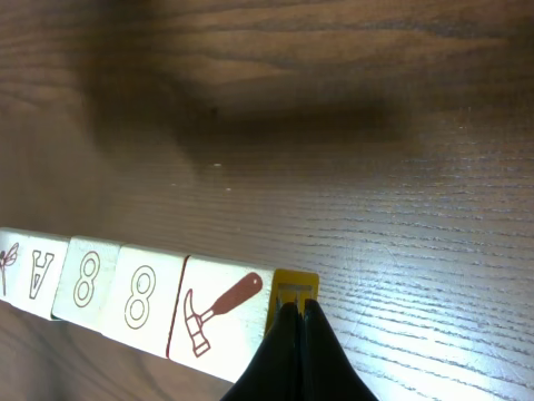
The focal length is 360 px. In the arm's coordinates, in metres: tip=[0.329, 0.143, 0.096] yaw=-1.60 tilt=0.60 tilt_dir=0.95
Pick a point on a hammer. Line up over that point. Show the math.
Hammer: pixel (247, 285)
Going straight down, the gripper lands at: (391, 247)
Offset right in the picture ≈ -0.015 m
Offset up in the picture ≈ 0.009 m, ignoring height (the point only appears below the landing spot because of the viewpoint)
Picture right, in the arm's axes = (cos(yaw), sin(yaw)) = (cos(-1.60), sin(-1.60)) = (-0.029, -1.000)
Picture up, in the arm's axes = (-sin(yaw), cos(yaw)) = (1.000, -0.029)
Move = offset right × picture right + offset up × picture up = -0.015 × (-0.029, -1.000) + 0.009 × (1.000, -0.029) = (0.009, 0.015) m
Target = tip + move = (0.329, 0.143) + (0.009, 0.015) = (0.338, 0.158) m
Length of the move = √(0.009² + 0.015²) = 0.017 m
Lined up before moving (within 0.02 m)? 0.017 < 0.02, so yes
